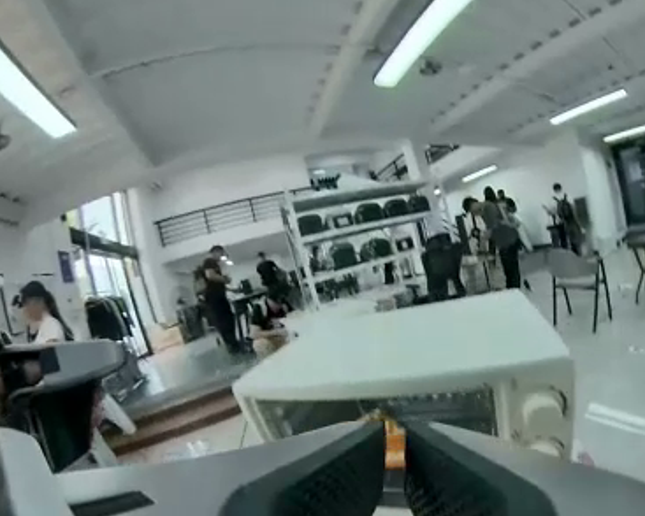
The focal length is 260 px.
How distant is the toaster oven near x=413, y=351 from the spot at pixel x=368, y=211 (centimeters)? That's roughly 282.8 centimeters.
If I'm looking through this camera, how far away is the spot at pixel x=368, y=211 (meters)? Roughly 3.025 meters.
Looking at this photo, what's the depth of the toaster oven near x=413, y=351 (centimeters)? Close to 30.6 centimeters.
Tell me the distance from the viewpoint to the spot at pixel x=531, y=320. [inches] 10.3 inches from the camera.
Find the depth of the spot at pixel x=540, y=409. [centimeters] Maybe 15.9 centimeters.
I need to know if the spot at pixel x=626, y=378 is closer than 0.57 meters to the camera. no
